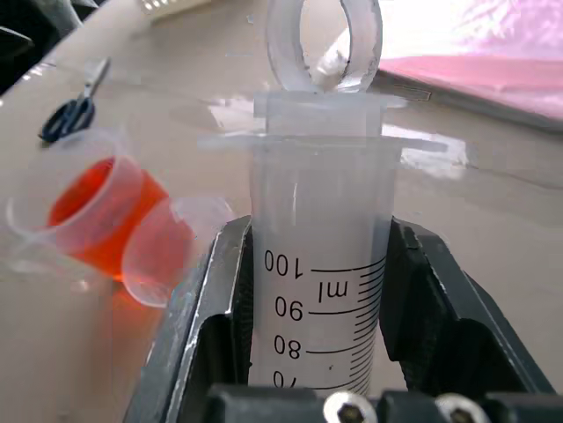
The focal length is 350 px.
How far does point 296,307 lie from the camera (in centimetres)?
7.8

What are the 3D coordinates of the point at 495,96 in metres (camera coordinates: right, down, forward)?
(0.168, -0.089, 0.267)

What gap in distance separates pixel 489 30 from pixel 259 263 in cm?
32.7

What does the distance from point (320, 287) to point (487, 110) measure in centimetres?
28.9

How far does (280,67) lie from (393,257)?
5.1cm

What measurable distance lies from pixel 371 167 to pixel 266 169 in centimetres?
2.2

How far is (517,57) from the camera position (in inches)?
10.69

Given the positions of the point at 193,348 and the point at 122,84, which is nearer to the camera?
the point at 193,348

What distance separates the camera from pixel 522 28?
284 mm

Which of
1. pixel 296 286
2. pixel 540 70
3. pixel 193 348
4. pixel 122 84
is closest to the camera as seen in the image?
pixel 193 348

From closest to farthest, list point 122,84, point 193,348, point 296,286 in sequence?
point 193,348 → point 296,286 → point 122,84

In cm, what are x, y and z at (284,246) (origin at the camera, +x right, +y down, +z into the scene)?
(0.2, 0.8, 7.6)

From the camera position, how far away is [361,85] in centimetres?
9.0

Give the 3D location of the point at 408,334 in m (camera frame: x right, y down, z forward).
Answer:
(0.028, 0.026, 0.074)

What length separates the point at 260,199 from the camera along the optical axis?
78mm

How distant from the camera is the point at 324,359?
81 millimetres

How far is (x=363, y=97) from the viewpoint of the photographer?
71mm

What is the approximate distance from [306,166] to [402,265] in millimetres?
30

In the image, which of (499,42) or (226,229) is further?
(499,42)

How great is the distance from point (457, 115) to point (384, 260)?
268mm

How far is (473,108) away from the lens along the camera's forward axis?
296 millimetres

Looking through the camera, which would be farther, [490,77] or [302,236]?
[490,77]

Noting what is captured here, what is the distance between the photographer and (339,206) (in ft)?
0.24
